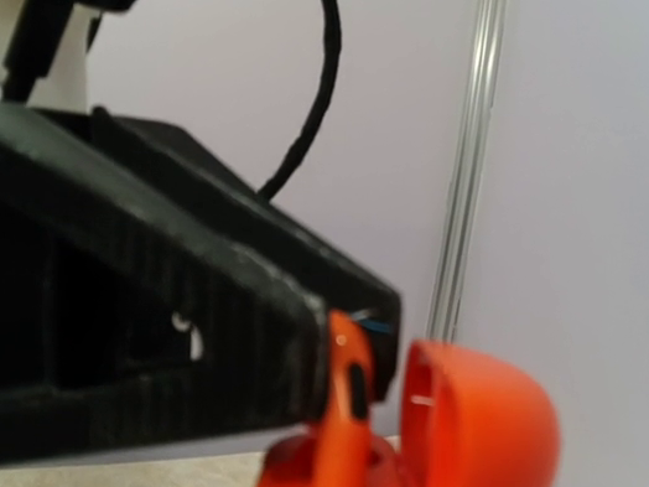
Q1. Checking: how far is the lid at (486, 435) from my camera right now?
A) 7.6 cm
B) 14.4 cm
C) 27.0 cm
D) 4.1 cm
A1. A)

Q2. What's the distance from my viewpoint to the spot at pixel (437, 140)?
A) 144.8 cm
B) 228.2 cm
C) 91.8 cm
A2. C)

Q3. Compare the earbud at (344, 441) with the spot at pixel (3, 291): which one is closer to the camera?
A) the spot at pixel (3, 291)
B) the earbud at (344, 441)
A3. B)

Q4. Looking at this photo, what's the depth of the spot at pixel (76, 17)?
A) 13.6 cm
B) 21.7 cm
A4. A)

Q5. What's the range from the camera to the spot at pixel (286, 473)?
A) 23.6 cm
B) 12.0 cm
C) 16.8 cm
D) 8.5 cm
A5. D)

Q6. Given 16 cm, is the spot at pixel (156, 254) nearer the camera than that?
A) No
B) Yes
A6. B)

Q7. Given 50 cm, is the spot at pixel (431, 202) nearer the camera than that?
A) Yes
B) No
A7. B)

